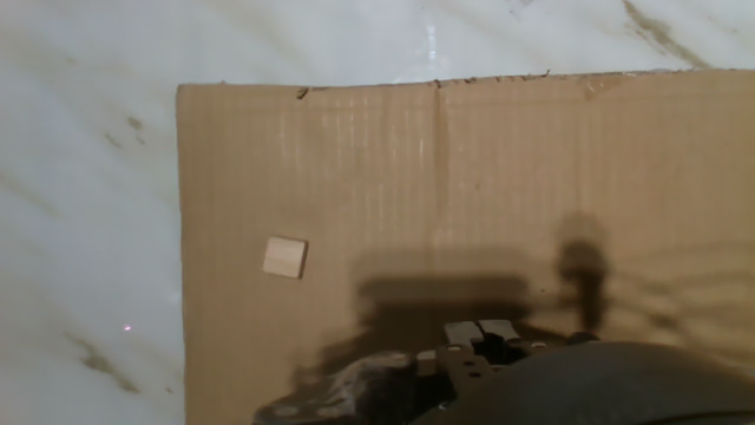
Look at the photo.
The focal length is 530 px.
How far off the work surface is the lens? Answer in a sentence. The camera is 30.9cm above the work surface.
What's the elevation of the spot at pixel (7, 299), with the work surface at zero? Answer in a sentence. Relative to the work surface, the height of the spot at pixel (7, 299) is 0.0cm.
